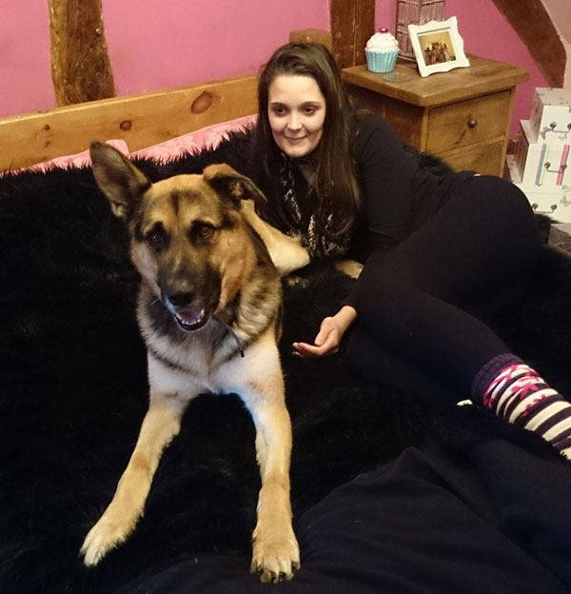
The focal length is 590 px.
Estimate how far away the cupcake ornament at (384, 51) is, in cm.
267.8
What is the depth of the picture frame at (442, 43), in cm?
270.5
